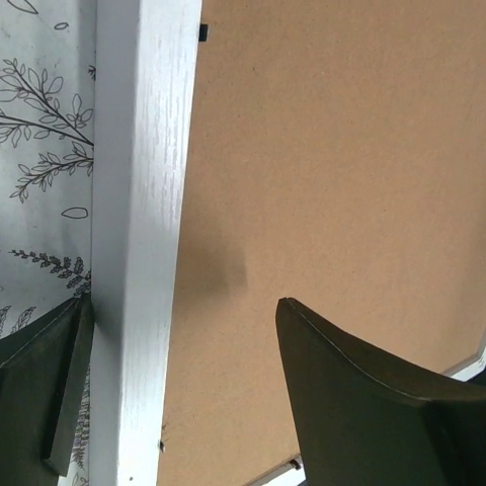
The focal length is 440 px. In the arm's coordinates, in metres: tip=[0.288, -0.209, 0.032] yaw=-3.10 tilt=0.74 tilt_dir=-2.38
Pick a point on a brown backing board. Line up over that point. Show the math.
Brown backing board: pixel (383, 108)
Spot straight below the gripper: (175, 296)
Offset right in the image ≈ 0.103 m
Offset up in the image ≈ 0.058 m
Image right, in the arm's axes = (cos(yaw), sin(yaw)) = (cos(-3.10), sin(-3.10)) = (-0.999, -0.042)
Image up, in the arm's axes = (-sin(yaw), cos(yaw)) = (0.042, -0.999)
Move = offset right × image right + offset up × image up = 0.103 × (-0.999, -0.042) + 0.058 × (0.042, -0.999) = (-0.100, -0.062) m
Target = tip + move = (0.288, -0.209) + (-0.100, -0.062) = (0.188, -0.271) m
Distance to move = √((-0.100)² + (-0.062)²) = 0.118 m
Lined up already (within 0.02 m)? 0.118 ≥ 0.02, so no
